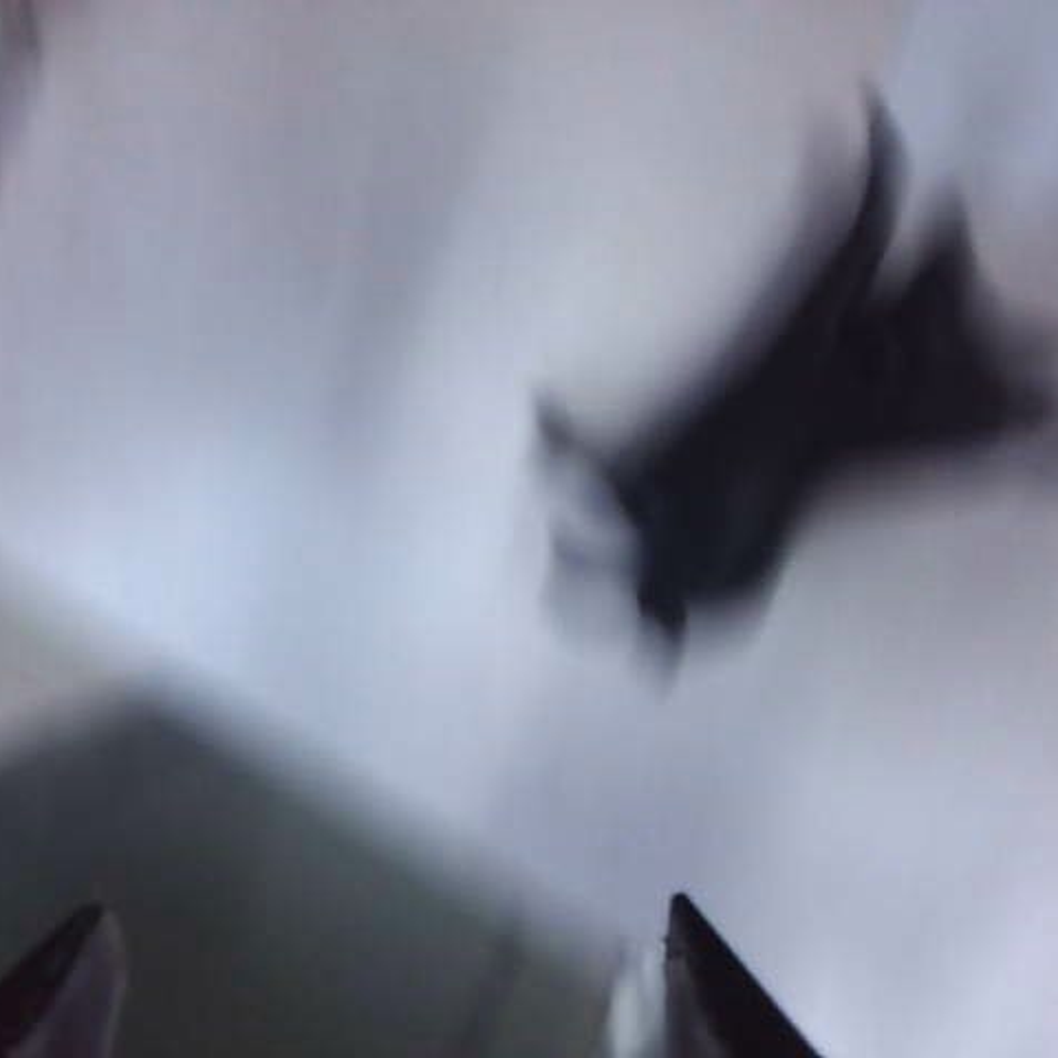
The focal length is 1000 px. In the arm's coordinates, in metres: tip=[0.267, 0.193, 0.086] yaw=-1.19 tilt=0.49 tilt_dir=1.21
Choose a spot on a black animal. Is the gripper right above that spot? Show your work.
Black animal: pixel (871, 369)
Spot straight below the gripper: (575, 704)
Gap right in the picture ~ 0.035 m
Gap up in the picture ~ 0.050 m
Picture right, in the arm's axes = (cos(yaw), sin(yaw)) = (cos(-1.19), sin(-1.19)) = (0.372, -0.928)
Picture up, in the arm's axes = (-sin(yaw), cos(yaw)) = (0.928, 0.372)
Move = gap right * picture right + gap up * picture up = 0.035 * (0.372, -0.928) + 0.050 * (0.928, 0.372) = (0.059, -0.014) m
Target = tip + move = (0.267, 0.193) + (0.059, -0.014) = (0.326, 0.179) m
Distance to move = sqrt(0.059**2 + (-0.014)**2) = 0.061 m
Lined up (within 0.02 m)? 0.061 >= 0.02, so no
